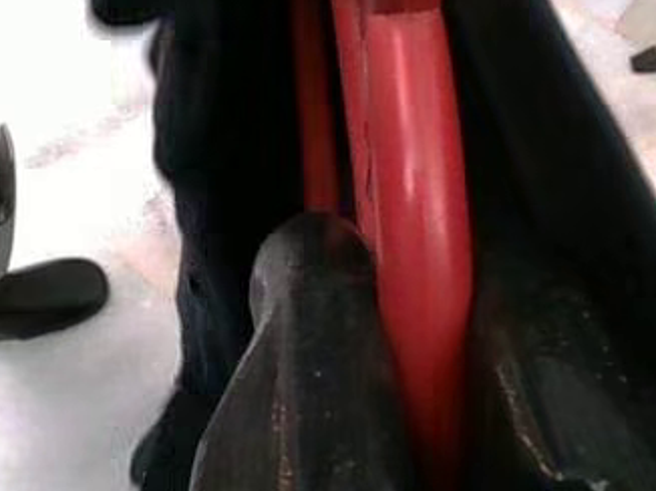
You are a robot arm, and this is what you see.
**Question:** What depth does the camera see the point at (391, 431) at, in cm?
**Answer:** 5.9 cm.

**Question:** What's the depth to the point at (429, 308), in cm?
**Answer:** 6.8 cm.

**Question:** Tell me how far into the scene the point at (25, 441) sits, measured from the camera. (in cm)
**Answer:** 72.7 cm.

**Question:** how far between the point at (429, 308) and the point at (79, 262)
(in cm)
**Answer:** 74.5 cm.

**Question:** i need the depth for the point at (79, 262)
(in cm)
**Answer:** 77.1 cm.

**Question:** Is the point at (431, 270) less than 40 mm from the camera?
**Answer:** No.

